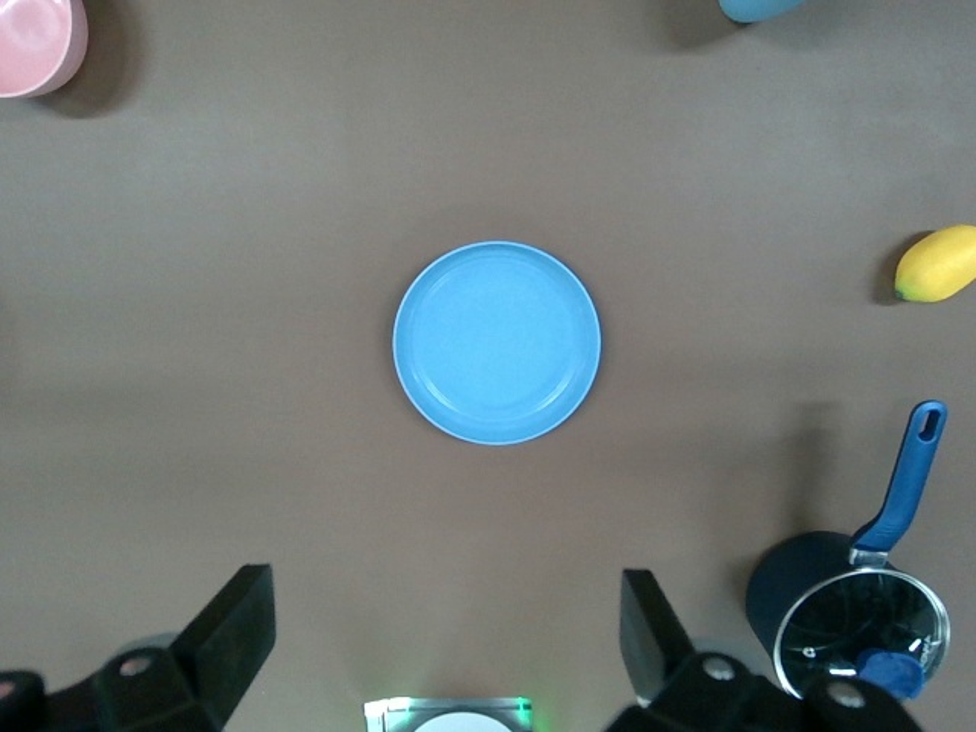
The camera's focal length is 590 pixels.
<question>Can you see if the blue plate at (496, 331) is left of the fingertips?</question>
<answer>No.</answer>
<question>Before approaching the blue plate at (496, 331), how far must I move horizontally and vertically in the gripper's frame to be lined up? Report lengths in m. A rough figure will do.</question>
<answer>Shift 0.02 m to the right and 0.05 m up.</answer>
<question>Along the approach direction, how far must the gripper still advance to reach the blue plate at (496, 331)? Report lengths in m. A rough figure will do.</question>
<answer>Close to 0.43 m.</answer>
